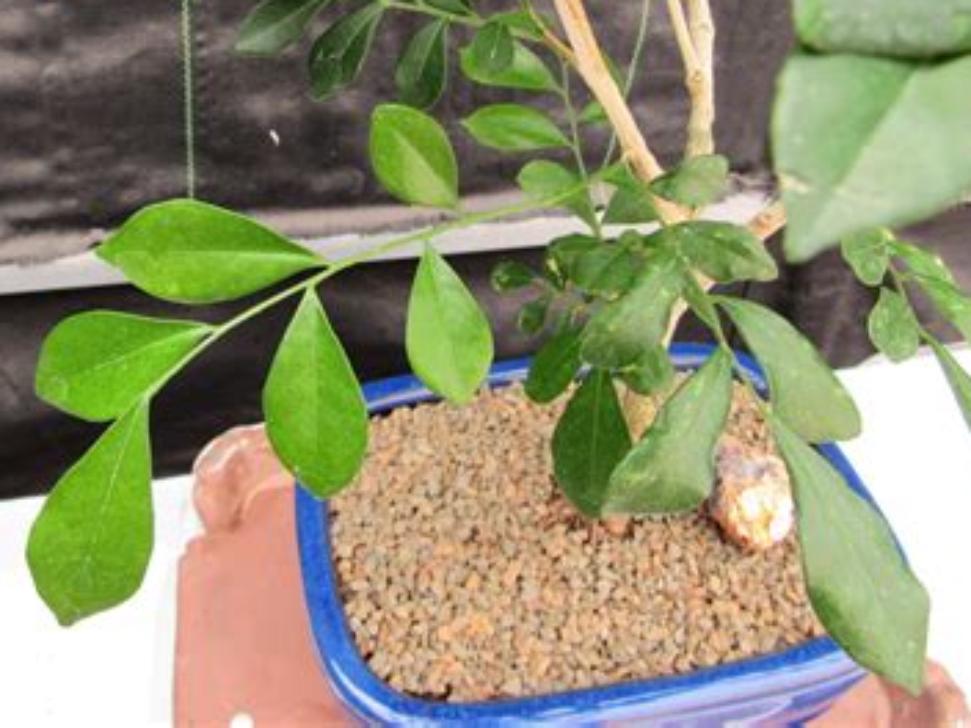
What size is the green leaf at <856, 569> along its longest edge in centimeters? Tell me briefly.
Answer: About 6.2 cm, I think.
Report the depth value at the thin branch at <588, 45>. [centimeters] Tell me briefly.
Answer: About 36.7 cm.
